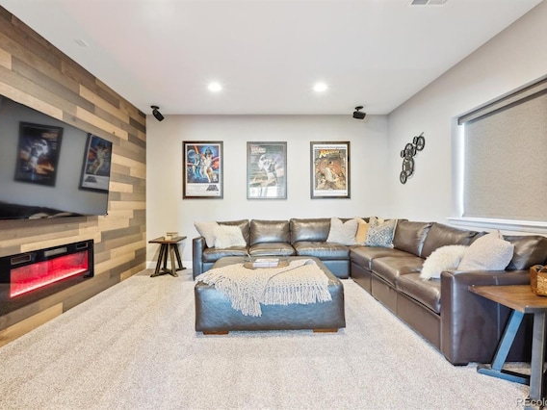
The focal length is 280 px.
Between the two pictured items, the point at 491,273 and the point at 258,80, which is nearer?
the point at 491,273

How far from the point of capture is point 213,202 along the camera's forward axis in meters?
5.02

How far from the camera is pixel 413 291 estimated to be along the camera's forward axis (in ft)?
7.80

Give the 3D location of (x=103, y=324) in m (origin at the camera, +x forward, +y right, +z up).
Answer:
(2.59, -1.59, -1.12)

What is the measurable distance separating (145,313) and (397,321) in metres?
2.50

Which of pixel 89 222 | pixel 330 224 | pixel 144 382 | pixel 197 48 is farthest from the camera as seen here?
pixel 330 224

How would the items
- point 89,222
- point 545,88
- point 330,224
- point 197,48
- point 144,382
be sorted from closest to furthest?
point 144,382, point 545,88, point 197,48, point 89,222, point 330,224

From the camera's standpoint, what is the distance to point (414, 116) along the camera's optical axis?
4222mm

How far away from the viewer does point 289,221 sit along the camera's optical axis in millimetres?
4868

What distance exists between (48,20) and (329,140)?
4064 mm

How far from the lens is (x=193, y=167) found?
4.98 m

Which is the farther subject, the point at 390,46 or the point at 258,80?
the point at 258,80

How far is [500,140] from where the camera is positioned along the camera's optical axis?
2787mm

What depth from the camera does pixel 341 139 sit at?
5.13m

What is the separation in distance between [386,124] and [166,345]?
4.92 metres

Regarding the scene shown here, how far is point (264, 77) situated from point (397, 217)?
318 cm

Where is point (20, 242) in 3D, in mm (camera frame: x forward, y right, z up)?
(2369, -2179, -319)

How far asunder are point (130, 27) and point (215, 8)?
82 cm

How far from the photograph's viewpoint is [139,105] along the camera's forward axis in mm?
4419

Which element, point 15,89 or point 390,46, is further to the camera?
point 390,46

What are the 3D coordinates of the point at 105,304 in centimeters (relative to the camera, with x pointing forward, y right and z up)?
(310, -189, -112)

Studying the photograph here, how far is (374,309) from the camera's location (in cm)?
296

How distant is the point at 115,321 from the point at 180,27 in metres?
2.78
